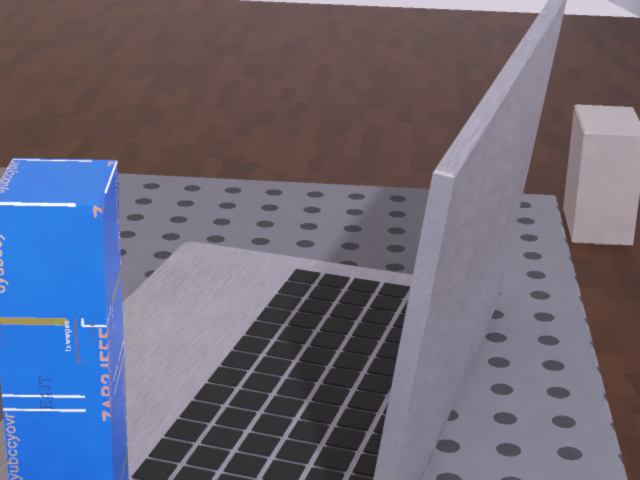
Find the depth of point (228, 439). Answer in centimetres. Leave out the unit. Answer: 64
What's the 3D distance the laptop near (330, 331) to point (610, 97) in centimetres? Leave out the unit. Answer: 342
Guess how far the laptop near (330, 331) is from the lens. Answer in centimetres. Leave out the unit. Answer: 75
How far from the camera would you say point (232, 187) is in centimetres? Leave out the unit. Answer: 99
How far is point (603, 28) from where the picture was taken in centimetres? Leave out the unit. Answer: 480
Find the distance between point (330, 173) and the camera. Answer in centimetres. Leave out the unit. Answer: 336
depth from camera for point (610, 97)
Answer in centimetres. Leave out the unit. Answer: 402
